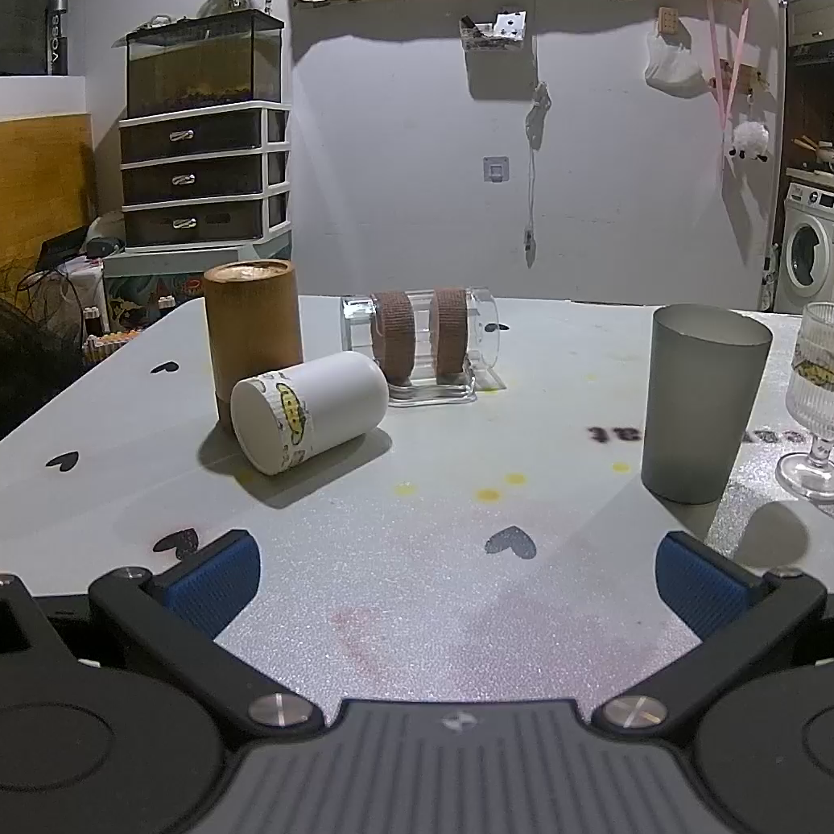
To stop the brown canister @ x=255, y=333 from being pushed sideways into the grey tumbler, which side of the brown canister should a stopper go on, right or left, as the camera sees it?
Right.
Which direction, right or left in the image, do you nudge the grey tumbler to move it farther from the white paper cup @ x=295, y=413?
Right.
